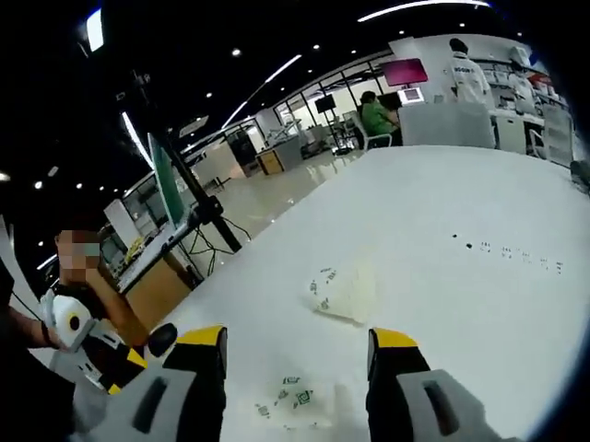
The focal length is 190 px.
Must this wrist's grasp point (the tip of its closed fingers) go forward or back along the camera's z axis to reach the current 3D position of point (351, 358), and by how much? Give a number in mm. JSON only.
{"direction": "forward", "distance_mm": 61}

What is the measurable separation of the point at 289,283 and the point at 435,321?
9.89 inches

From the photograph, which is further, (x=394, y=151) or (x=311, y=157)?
(x=311, y=157)

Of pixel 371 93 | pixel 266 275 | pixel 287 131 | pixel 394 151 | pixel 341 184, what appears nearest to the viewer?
pixel 266 275

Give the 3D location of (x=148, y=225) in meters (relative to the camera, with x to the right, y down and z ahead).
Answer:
(-4.372, -0.336, 4.556)

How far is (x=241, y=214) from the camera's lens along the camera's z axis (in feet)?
11.112

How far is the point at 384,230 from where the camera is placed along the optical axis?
1.147 ft

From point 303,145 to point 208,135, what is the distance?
3131 millimetres

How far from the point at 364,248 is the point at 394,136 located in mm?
1817

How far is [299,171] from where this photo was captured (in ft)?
13.772

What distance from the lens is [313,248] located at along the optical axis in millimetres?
404

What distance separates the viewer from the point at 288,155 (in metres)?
4.524

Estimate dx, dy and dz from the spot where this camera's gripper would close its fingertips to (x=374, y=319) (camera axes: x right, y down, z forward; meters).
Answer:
(0.090, 0.052, 0.091)

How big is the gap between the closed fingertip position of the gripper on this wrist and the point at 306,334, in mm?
142

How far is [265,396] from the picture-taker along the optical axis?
7.14 inches

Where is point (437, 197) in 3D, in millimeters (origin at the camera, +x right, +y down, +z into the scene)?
(322, -89, 350)

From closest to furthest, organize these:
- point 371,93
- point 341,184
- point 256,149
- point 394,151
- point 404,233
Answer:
1. point 404,233
2. point 341,184
3. point 394,151
4. point 371,93
5. point 256,149

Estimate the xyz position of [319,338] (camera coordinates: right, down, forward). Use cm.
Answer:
(3.1, 13.6, 23.1)

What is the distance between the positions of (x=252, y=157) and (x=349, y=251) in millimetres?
5866

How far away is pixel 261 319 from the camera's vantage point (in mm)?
301

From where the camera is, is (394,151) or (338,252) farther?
(394,151)

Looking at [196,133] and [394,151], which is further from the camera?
[196,133]

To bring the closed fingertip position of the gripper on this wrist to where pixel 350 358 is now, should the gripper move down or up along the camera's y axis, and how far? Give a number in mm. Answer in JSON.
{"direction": "down", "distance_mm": 89}

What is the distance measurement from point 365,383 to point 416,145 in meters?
0.886

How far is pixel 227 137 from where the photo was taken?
4.982m

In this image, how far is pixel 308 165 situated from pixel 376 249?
4398mm

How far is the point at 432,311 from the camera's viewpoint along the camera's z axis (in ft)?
0.603
